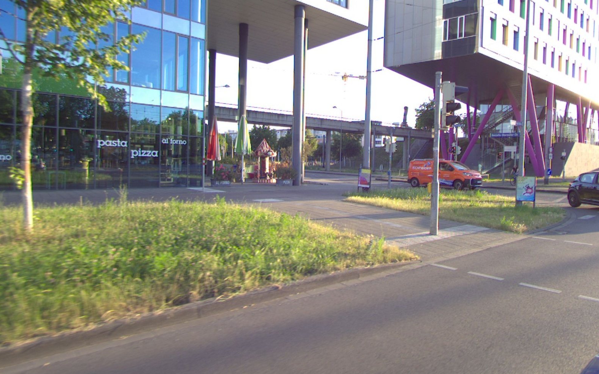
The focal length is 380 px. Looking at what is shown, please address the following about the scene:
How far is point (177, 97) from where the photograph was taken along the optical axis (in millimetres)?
18057

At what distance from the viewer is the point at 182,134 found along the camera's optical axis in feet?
60.0

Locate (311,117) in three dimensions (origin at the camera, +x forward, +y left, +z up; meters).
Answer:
(50.67, -1.65, 9.06)

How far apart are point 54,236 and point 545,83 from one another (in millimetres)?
59031

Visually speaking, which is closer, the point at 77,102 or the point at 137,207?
the point at 137,207

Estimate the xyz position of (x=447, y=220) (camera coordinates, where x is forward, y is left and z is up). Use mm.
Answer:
(9941, -3893, -833)

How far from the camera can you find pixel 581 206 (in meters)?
14.6

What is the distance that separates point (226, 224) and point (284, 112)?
1667 inches

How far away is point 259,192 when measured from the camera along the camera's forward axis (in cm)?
1611

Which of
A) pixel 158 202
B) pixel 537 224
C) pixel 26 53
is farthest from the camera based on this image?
pixel 158 202

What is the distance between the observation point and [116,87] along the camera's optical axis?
53.8 feet

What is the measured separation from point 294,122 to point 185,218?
16.3 meters

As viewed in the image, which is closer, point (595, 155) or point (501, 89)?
point (501, 89)

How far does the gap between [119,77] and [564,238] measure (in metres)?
16.9

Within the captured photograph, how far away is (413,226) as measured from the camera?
8880mm

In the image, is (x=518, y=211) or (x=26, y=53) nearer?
(x=26, y=53)

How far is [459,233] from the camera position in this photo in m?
8.32

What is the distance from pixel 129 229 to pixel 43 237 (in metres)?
1.26

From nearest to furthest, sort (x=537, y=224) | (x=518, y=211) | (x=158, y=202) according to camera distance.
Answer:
1. (x=537, y=224)
2. (x=158, y=202)
3. (x=518, y=211)

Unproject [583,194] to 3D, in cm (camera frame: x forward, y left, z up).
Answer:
(1498, -1134, -29)

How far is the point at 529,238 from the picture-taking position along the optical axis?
817 centimetres

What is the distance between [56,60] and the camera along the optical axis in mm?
6083

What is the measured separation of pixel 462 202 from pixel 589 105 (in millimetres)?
59824
